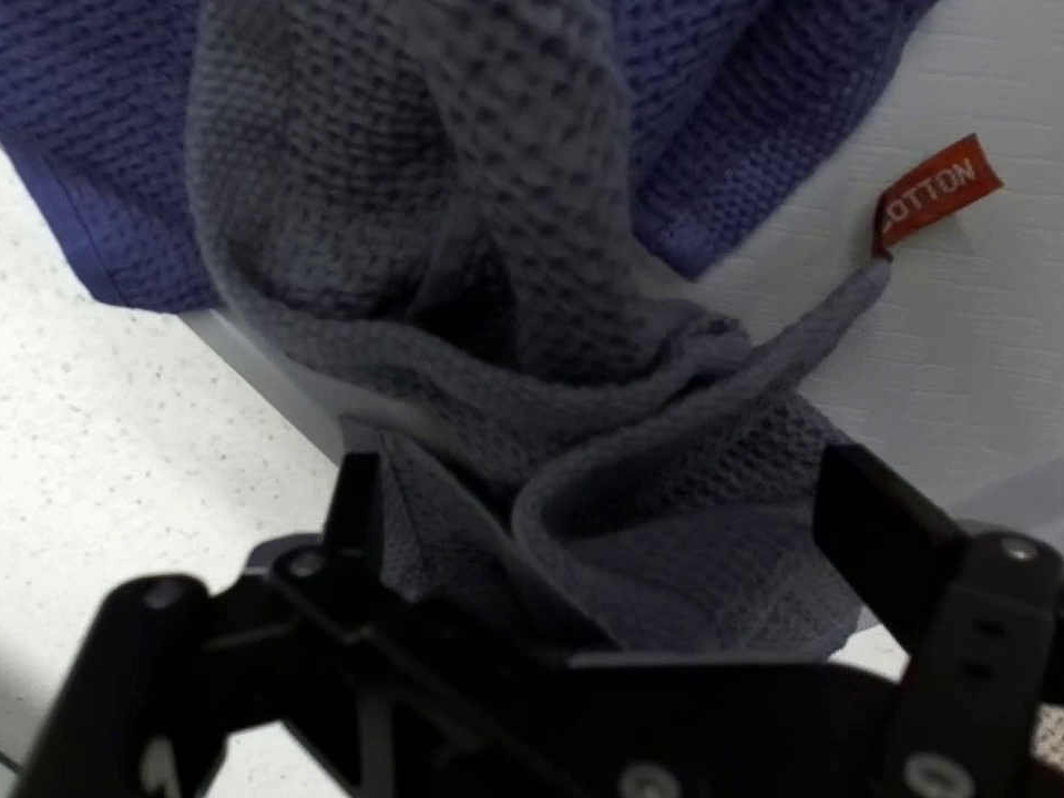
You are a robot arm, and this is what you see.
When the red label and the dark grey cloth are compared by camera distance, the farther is the red label.
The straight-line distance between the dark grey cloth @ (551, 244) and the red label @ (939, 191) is 0.11 m.
